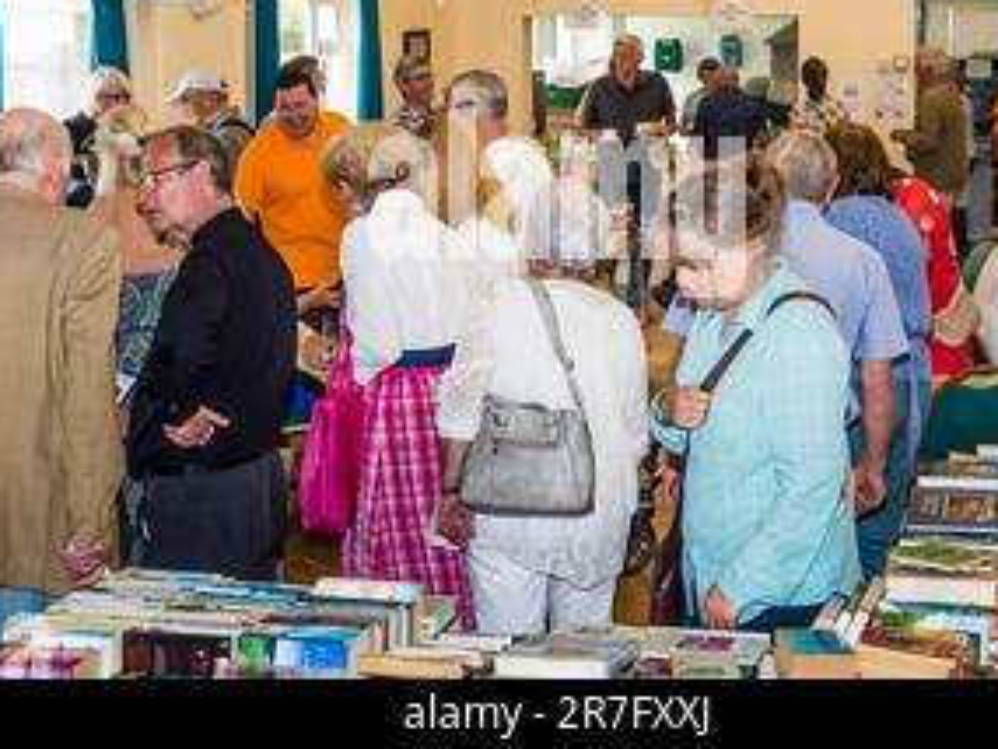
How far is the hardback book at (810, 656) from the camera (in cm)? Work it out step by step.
Edge pixels: (772, 653), (856, 653)
Real size ≈ 11.6 cm
Apparent size = 856 - 772 = 84 px
Focal length ≈ 1870 px
Depth = focal length × real size / apparent size = 1870 × 11.6 / 84 = 258.2 cm
